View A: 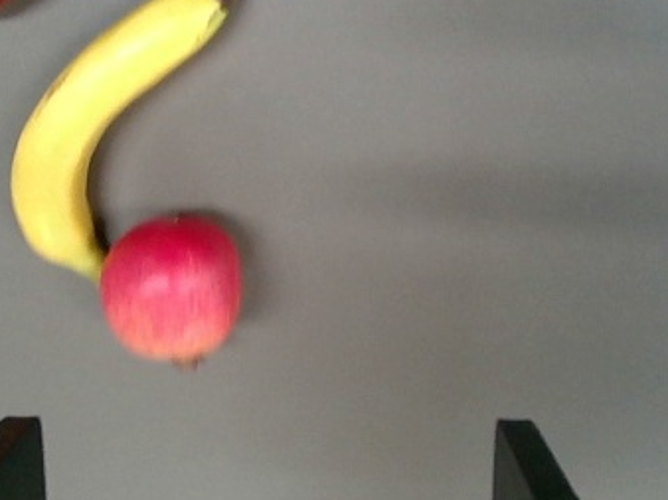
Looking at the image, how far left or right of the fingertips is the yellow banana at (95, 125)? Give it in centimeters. Compared with the fingertips, the yellow banana at (95, 125) sits off to the side by 10.8 cm left.
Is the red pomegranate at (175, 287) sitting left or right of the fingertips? The red pomegranate at (175, 287) lies to the gripper's left.
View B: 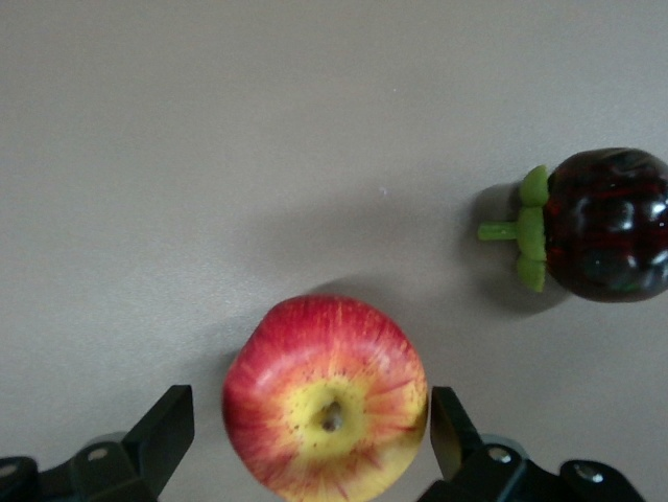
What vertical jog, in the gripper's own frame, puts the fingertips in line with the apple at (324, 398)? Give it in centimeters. Aligning the fingers with the apple at (324, 398), as seen in the wrist camera, takes a vertical move of 1.9 cm up.
